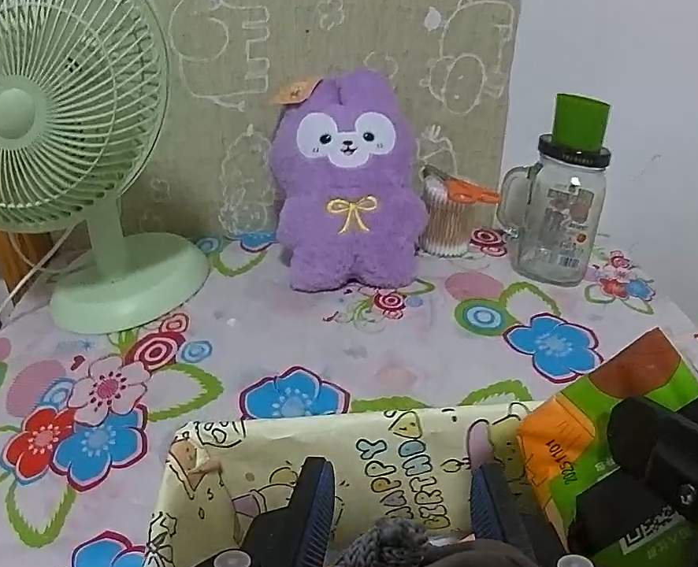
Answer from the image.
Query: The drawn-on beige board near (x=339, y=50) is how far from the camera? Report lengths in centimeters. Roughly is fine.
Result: 47
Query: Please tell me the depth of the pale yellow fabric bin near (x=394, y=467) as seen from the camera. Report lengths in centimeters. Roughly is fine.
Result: 18
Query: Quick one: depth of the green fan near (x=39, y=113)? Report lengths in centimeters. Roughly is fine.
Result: 26
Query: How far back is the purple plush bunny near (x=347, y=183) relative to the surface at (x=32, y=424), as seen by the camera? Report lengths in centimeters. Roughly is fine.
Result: 12
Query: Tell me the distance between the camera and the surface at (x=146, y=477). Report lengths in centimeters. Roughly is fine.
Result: 26
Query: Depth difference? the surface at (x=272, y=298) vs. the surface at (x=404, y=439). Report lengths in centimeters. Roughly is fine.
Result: 26
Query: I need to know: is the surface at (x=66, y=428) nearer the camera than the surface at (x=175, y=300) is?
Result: yes
